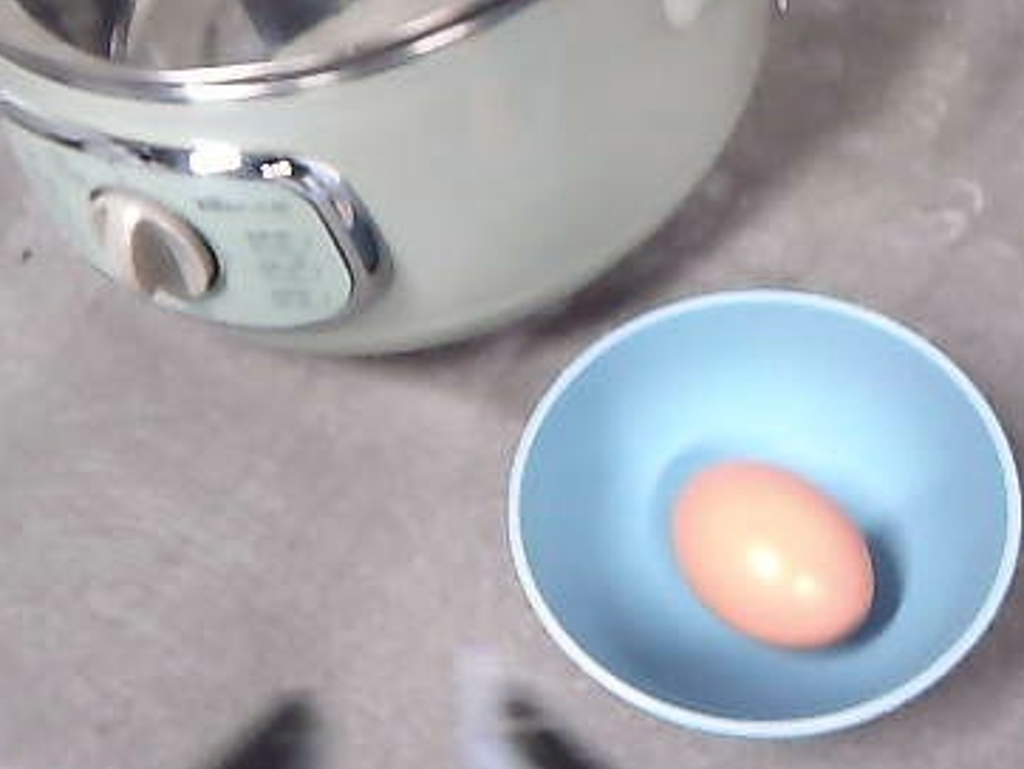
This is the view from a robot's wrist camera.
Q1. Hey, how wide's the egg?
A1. 5.7 centimeters

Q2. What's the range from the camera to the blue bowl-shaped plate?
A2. 34.9 centimeters

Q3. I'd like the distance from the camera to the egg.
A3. 32.3 centimeters

